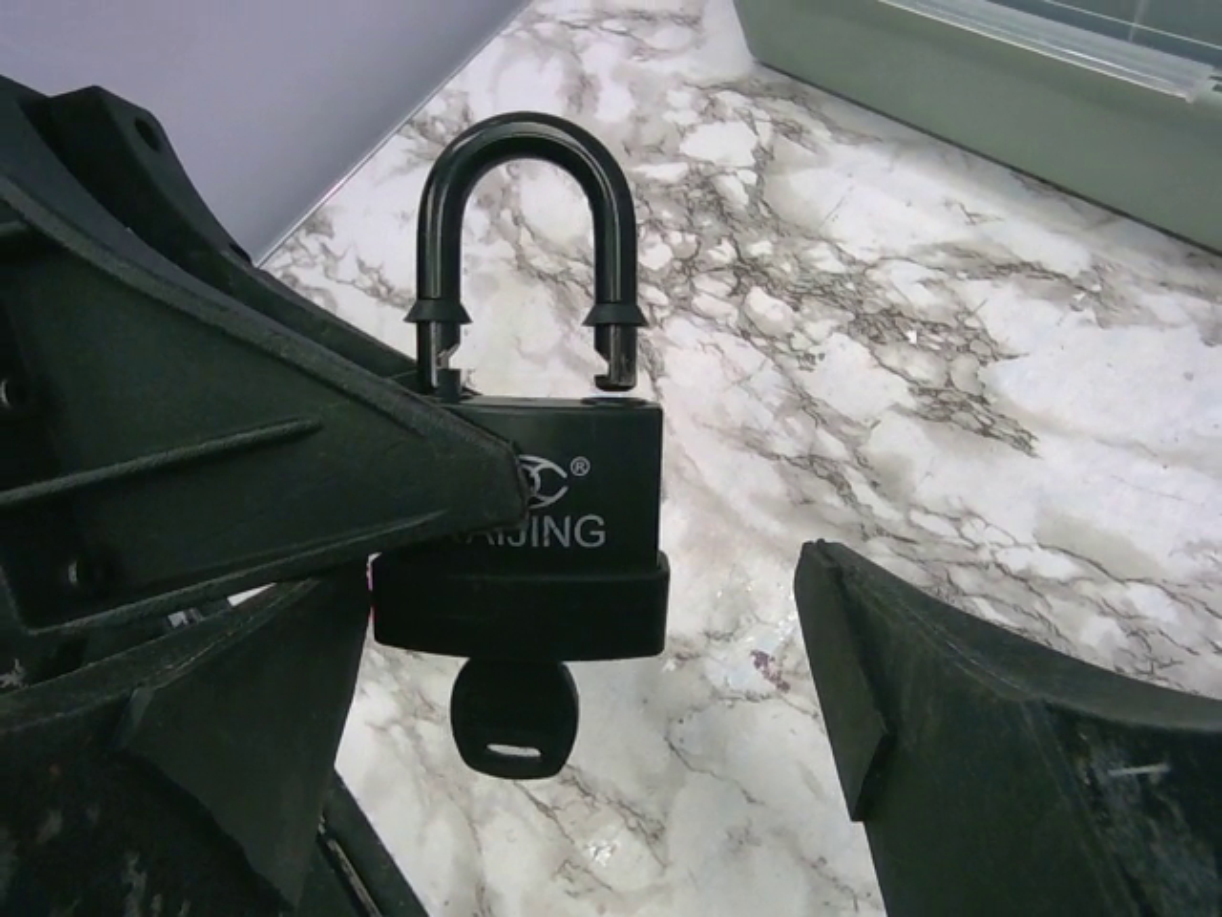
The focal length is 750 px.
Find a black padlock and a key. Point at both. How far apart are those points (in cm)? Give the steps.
Black padlock: at (596, 572), depth ≈ 13.9 cm
Key: at (514, 717), depth ≈ 15.0 cm
Difference across the image ≈ 3.5 cm
Depth difference = 15.0 - 13.9 = 1.1 cm
Straight-line distance = sqrt(difference across the image^2 + depth difference^2) = sqrt(3.5^2 + 1.1^2) = 3.7 cm
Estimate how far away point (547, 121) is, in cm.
13.8
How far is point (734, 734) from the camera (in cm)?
36.4
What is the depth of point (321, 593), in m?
0.123
